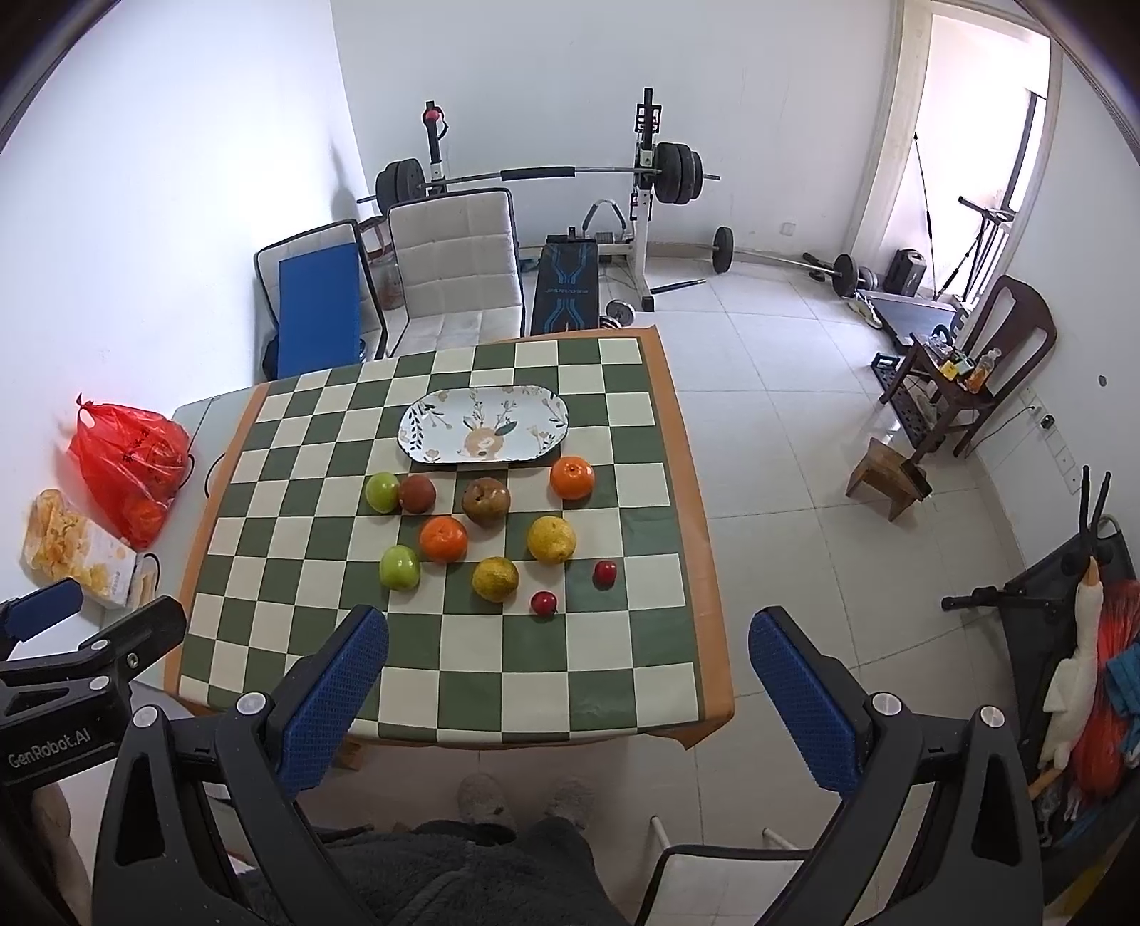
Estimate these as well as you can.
Input: Which is smaller in the real world: the oval patterned plate at pixel <481, 422> or the yellow lemon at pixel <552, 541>?
Output: The yellow lemon
Input: In the photo, is the blue board at pixel <322, 281> right or left of the yellow lemon?
Output: Left
Input: Suppose the yellow lemon doesn't move. Would the blue board at pixel <322, 281> have to travel farther from the camera or closer to the camera to reach it?
Output: Closer
